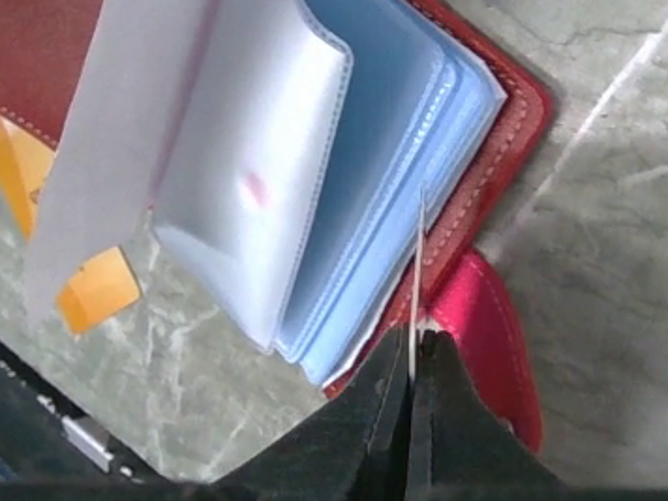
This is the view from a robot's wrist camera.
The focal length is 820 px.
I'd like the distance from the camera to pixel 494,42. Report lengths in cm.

15.9

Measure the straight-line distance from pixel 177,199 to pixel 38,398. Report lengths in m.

0.190

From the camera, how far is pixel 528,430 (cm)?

17.1

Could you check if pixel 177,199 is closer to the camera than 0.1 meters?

no

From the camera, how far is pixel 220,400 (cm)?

26.2

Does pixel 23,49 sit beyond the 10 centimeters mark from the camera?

yes

